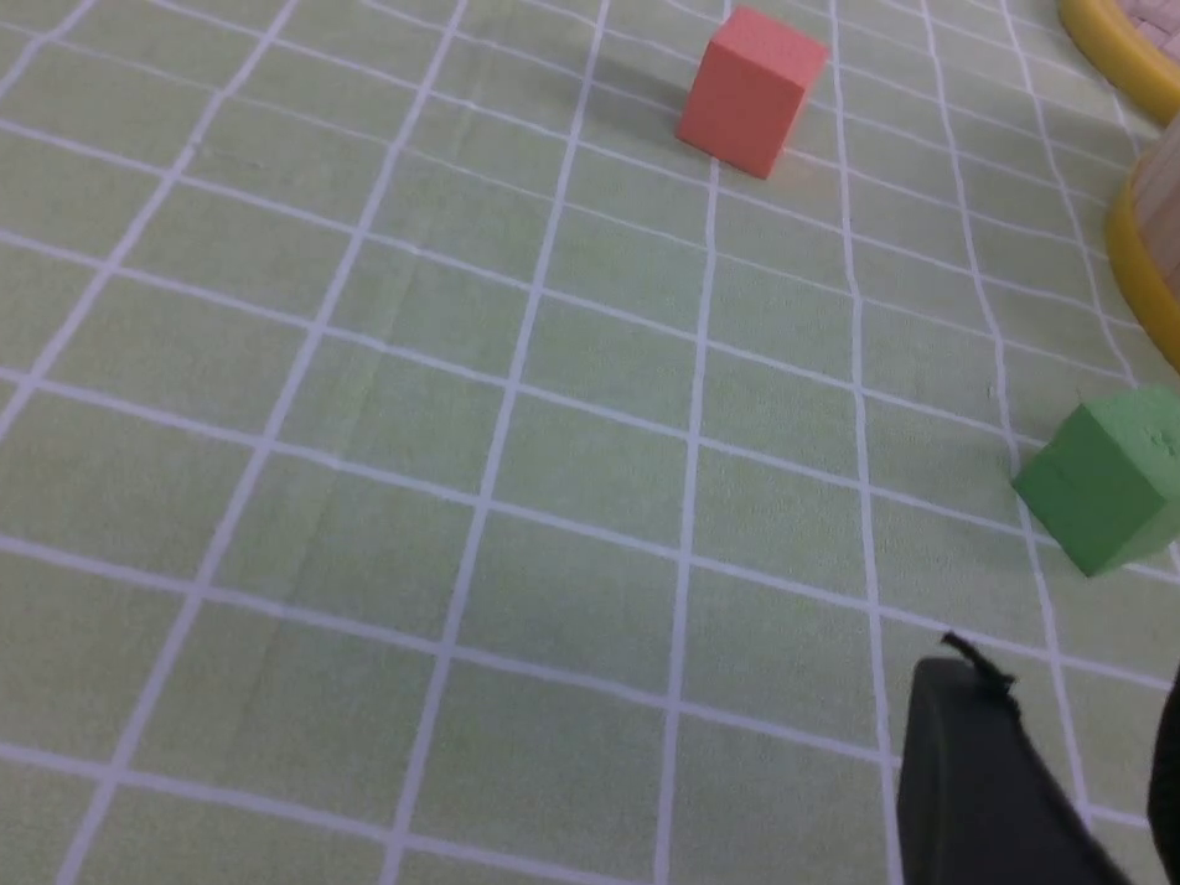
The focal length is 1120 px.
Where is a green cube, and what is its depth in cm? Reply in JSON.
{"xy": [1128, 479], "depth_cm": 28.4}
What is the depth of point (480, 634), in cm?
22.9
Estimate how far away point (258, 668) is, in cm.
20.9
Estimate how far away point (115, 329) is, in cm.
25.2
